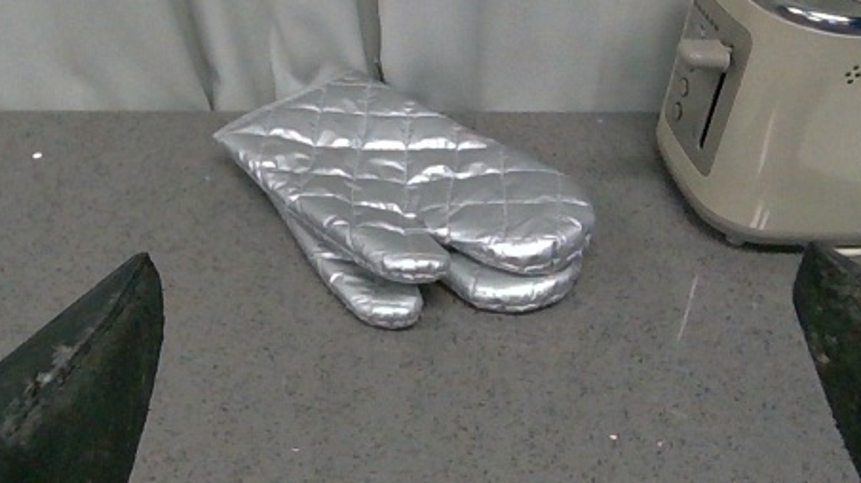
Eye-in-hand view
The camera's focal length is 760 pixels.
Sideways adjustment for the toaster?
[A] 10 in to the right [B] 10 in to the left
[A]
Along the approach vector, what's the offset from the TCP to the toaster?
[A] 8 in [B] 4 in [C] 13 in
[C]
